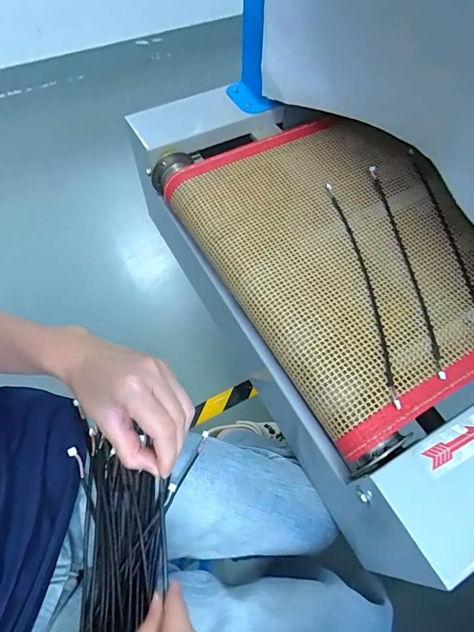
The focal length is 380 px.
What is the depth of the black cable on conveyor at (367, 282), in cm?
40.3
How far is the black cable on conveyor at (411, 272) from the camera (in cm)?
41.7
